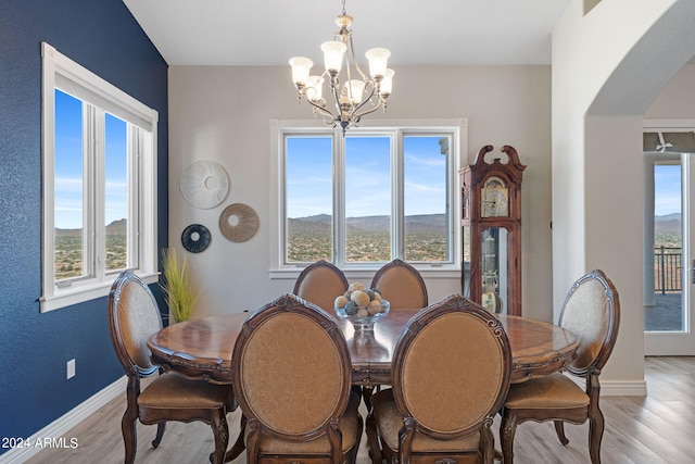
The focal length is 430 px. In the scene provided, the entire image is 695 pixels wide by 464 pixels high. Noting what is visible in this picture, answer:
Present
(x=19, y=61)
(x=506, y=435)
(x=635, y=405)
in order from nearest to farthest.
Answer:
(x=506, y=435), (x=19, y=61), (x=635, y=405)

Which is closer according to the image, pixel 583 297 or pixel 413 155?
pixel 583 297

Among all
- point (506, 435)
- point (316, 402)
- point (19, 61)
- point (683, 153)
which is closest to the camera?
point (316, 402)

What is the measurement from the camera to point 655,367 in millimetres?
3777

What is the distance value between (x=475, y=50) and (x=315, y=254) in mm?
2435

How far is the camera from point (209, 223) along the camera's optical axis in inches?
162

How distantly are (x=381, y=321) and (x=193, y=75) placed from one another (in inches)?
123

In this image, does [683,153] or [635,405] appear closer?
[635,405]

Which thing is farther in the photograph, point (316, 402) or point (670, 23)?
point (670, 23)

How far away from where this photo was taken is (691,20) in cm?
231

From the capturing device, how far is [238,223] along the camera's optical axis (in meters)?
4.11

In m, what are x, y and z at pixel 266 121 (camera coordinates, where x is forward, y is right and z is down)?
(4.12, -0.78, -1.07)

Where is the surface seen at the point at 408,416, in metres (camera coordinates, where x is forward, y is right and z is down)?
(1.57, 0.23, 0.68)

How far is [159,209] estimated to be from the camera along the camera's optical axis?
3.97 m

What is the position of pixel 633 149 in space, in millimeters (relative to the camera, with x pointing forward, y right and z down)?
(3148, 2116, -610)

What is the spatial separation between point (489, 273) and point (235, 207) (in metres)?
2.44

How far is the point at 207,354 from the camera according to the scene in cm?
179

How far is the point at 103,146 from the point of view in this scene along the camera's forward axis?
324cm

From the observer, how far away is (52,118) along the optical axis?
8.44ft

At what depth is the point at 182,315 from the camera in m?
3.87

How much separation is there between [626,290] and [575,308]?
3.97ft

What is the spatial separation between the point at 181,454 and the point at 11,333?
1.11m

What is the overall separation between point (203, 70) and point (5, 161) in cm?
229
